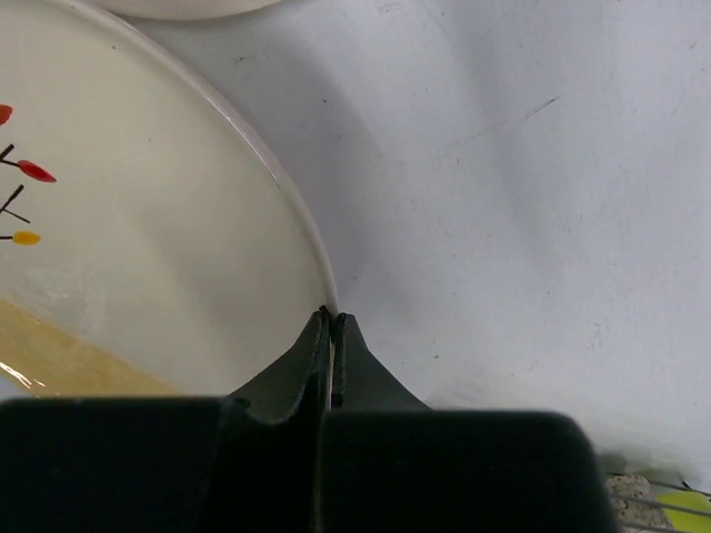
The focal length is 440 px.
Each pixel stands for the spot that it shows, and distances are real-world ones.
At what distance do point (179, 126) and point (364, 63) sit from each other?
0.079 meters

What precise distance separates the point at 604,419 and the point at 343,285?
26.7 cm

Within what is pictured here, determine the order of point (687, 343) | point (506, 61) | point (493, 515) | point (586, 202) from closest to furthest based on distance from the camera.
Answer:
point (493, 515) < point (506, 61) < point (586, 202) < point (687, 343)

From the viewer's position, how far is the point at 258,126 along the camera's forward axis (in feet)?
0.615

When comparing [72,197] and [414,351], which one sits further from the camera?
[414,351]

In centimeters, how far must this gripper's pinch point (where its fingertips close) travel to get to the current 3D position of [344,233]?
8.2

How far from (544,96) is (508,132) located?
22 mm

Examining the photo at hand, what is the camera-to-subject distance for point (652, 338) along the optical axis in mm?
305

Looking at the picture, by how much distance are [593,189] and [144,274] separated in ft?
0.757

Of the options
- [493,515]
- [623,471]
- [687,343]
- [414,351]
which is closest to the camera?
[493,515]

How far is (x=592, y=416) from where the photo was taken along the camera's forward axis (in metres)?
0.351

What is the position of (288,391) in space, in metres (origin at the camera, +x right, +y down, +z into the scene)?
(-0.012, 0.023, 0.081)

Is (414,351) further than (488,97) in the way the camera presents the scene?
Yes

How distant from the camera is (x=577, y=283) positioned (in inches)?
10.47

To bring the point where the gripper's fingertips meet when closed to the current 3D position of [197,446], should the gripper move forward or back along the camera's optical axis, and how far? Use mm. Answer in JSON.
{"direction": "back", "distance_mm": 118}

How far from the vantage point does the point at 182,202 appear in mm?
178

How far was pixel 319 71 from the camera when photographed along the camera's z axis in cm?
17.8

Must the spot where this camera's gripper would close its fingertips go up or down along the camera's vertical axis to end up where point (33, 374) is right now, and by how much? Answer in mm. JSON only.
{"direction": "down", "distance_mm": 37}

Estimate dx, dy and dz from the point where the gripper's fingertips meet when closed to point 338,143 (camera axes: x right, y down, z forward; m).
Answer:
(-0.001, -0.074, 0.047)

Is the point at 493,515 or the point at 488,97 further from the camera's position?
the point at 488,97

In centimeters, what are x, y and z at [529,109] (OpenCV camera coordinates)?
(8.1, -7.4, 19.9)

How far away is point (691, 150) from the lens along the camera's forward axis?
0.732 ft

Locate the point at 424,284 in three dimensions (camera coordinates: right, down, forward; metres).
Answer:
(0.041, 0.009, 0.250)

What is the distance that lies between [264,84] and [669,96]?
0.619ft

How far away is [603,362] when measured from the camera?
313 mm

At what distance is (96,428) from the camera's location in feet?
0.106

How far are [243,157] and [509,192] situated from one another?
13.5 centimetres
